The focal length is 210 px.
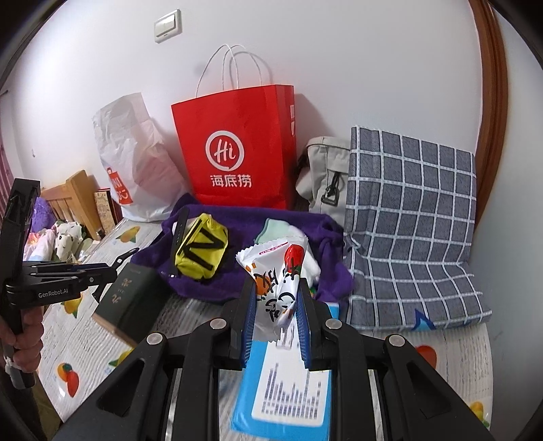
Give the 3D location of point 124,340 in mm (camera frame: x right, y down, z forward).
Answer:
(-204, 147, 198)

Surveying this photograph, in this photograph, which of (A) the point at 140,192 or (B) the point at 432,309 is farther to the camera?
(A) the point at 140,192

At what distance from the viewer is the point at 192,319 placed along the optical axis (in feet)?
0.898

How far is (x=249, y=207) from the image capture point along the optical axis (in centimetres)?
43.1

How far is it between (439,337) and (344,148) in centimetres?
34.2

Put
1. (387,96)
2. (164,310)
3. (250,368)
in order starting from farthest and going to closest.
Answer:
(387,96) > (164,310) > (250,368)

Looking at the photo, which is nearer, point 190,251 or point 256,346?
point 256,346

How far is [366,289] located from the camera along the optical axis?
0.269 m

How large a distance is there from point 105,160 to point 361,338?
0.556 metres

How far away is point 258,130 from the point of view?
33.9 centimetres

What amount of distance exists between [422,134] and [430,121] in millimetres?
39

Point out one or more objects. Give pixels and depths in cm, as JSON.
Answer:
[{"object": "grey bag", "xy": [322, 176], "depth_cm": 38.0}, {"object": "white snack packet", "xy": [275, 271], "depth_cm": 11.6}, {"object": "checked cushion", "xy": [411, 231], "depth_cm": 29.4}, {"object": "blue box", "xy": [288, 389], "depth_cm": 15.0}]

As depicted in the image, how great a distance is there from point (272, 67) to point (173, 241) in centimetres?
41.4

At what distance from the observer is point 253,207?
0.431 metres

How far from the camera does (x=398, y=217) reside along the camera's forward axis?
291 mm

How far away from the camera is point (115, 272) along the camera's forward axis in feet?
0.627

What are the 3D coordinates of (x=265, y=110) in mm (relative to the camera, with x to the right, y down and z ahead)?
(-17, -204, 314)

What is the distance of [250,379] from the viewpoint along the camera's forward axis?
0.160 metres
